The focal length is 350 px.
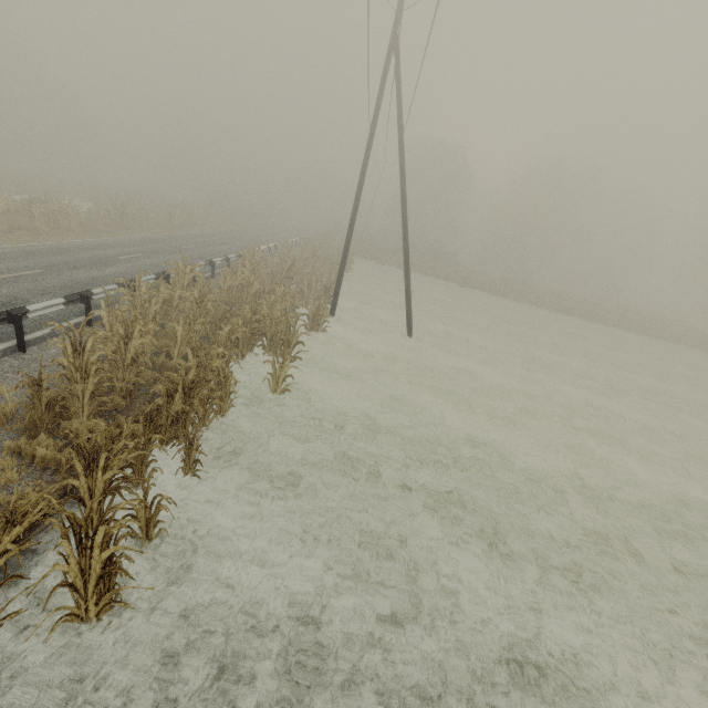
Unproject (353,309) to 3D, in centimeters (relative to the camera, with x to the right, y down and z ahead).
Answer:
(-3, -267, 2109)

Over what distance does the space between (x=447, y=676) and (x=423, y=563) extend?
1527mm

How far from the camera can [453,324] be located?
2270cm

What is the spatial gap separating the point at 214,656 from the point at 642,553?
26.7 feet

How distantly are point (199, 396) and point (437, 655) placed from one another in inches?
222

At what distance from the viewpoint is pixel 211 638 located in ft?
13.8

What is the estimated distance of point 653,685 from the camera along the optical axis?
488 centimetres

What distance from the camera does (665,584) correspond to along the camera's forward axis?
659 cm

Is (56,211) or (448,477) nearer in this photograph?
(448,477)

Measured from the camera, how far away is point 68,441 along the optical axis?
5844mm

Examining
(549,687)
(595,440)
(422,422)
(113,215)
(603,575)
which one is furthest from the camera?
(113,215)

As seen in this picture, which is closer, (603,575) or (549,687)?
(549,687)

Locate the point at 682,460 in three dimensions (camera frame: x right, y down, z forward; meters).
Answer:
(10.63, 3.46, 11.47)

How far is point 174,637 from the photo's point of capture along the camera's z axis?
411cm

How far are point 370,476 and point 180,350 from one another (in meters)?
5.57

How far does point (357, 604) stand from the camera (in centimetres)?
496

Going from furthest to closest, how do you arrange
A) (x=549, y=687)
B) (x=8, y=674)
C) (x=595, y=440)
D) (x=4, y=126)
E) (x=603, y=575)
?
(x=4, y=126)
(x=595, y=440)
(x=603, y=575)
(x=549, y=687)
(x=8, y=674)

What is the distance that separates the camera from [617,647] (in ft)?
17.3

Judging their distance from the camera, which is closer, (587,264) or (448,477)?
(448,477)
